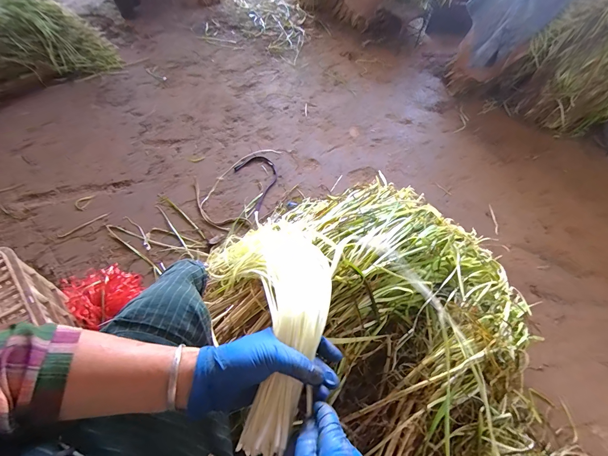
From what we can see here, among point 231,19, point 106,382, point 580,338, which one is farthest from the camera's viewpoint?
point 231,19

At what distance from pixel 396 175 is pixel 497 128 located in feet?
2.32

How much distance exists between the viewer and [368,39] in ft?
6.72

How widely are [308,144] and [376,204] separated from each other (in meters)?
0.74

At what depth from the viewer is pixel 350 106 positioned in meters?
1.49

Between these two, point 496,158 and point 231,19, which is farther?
point 231,19

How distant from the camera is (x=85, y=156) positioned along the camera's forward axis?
44.99 inches

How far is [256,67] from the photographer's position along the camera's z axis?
1.66 meters

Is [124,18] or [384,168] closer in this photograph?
[384,168]

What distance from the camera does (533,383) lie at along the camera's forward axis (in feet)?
2.63

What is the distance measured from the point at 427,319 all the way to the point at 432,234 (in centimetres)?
17.5

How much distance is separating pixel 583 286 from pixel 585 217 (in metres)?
0.34

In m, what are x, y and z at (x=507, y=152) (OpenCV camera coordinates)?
(0.927, -0.342, 1.382)

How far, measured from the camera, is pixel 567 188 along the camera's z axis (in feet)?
4.16

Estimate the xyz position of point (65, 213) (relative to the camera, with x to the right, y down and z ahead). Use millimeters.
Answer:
(-754, -44, 960)

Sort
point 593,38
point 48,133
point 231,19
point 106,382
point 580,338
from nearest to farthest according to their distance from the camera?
point 106,382
point 580,338
point 48,133
point 593,38
point 231,19

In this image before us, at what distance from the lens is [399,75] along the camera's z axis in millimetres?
1748

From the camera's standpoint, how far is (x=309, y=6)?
7.345 ft

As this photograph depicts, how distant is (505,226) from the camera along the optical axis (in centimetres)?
111.6

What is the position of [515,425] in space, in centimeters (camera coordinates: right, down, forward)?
(40.4, 37.7, 58.0)

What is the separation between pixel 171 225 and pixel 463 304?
84.6 cm

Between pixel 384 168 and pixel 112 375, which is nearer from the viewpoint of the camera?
pixel 112 375

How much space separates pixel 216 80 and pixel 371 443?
1626 millimetres
